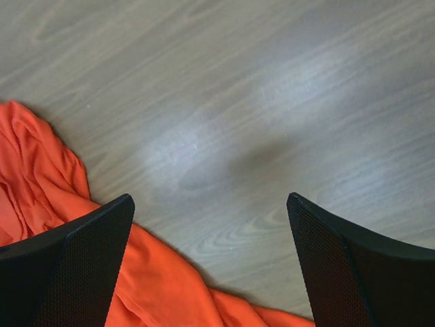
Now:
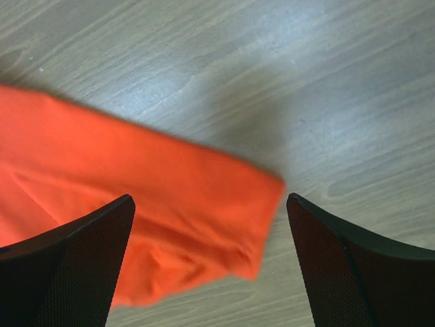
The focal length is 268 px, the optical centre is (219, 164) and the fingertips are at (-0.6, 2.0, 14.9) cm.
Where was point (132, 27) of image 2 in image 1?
[155, 73]
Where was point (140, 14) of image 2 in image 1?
[162, 64]
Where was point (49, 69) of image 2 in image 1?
[94, 106]
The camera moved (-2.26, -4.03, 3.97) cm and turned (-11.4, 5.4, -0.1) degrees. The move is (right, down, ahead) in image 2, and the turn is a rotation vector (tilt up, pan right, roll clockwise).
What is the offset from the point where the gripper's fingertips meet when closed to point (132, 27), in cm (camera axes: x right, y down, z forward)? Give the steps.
In image 1: (155, 73)
Lens distortion: small
Without the rotation = (155, 73) rotated by (11.4, -5.4, 0.1) degrees = (120, 4)
Shift in y = 4 - 27 = -23 px
Pixels from centre = 4 - 164 = -160 px
Depth = (focal length * move down - pixels from centre * move ahead) / shift = (268 * (-4.03) - (-160) * 3.97) / (-23) = (-1080.04 - (-635.2)) / (-23) = -444.84 / (-23) = 19.3 cm
Right of the camera ~ -6.4 cm
Down from the camera ~ -10.0 cm
Offset = (right, down, depth) - fingertips = (-6.4, -10.0, 19.3) - (-0.6, 2.0, 14.9) = (-5.8, -12.0, 4.4) cm
Is that point where the fingertips would close? no
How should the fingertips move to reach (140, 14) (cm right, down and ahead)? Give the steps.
In image 1: (162, 64)
Lens distortion: small
Without the rotation = (162, 64) rotated by (11.4, -5.4, 0.1) degrees = (128, -7)
Shift in y = -7 - 14 = -21 px
Pixels from centre = -7 - 164 = -171 px
Depth = (focal length * move down - pixels from centre * move ahead) / shift = (268 * (-4.03) - (-171) * 3.97) / (-21) = (-1080.04 - (-678.87)) / (-21) = -401.17 / (-21) = 19.1 cm
Right of the camera = (x - centre x) * depth / focal length = (140 - 219) * 19.1 / 268 = -5.6 cm
Down from the camera = (y - centre y) * depth / focal length = (14 - 164) * 19.1 / 268 = -10.7 cm
Offset = (right, down, depth) - fingertips = (-5.6, -10.7, 19.1) - (-0.6, 2.0, 14.9) = (-5.0, -12.7, 4.2) cm
Is that point where the fingertips would close? no
